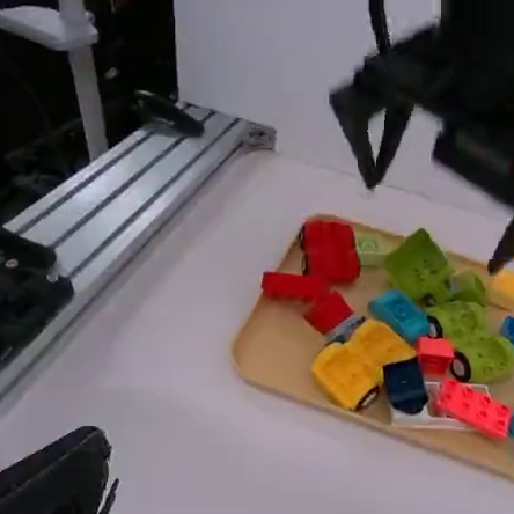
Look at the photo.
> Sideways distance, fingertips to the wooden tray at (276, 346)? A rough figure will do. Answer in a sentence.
The TCP must translate sideways to align with the wooden tray, by 5 cm to the left.
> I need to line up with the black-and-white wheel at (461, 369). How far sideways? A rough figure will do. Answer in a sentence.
To be in line with the black-and-white wheel at (461, 369), the fingertips should slide 13 cm to the right.
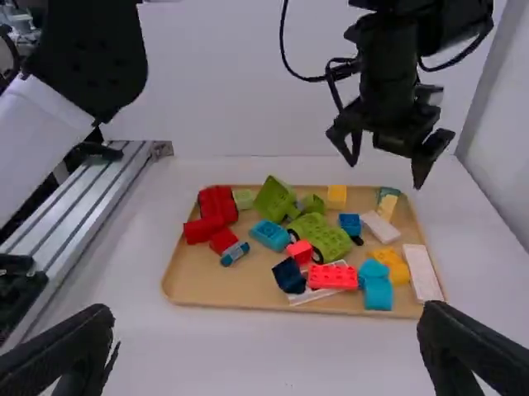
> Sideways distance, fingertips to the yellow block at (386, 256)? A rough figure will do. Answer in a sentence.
The TCP must translate sideways to align with the yellow block at (386, 256), by 17 cm to the right.
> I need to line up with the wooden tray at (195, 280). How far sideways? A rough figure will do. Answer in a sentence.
To be in line with the wooden tray, the fingertips should slide 10 cm to the left.
